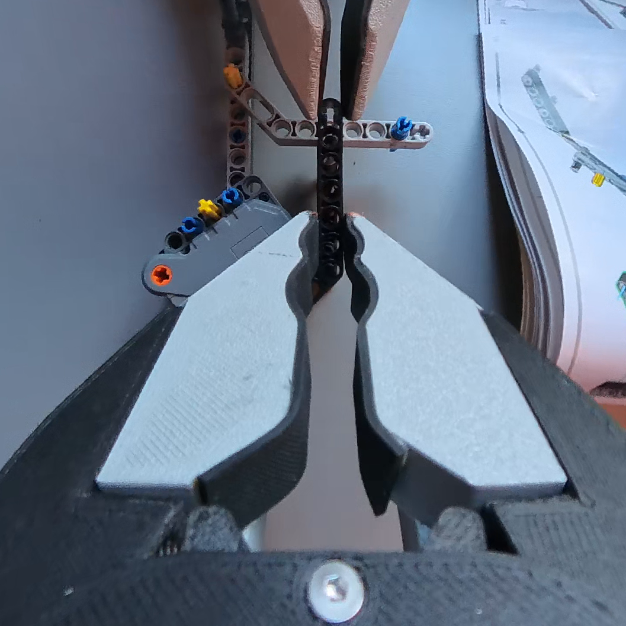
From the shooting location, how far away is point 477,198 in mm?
189

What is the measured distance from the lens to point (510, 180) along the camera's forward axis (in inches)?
6.88

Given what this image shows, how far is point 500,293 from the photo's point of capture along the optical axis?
0.188m

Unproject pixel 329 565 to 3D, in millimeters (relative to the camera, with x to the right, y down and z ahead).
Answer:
(2, 27, 56)

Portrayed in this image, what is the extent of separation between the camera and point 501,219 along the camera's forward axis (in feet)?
0.619

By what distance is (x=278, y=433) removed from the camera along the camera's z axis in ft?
0.240

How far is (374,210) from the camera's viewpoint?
0.188 metres

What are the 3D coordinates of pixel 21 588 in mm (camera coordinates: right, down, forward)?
(-32, 30, 59)

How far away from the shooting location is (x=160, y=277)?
0.154 metres

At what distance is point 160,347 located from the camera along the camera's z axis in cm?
8.8

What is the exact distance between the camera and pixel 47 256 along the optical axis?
18.4cm

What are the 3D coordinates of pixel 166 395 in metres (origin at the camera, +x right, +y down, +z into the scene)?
(-0.023, 0.012, 0.080)
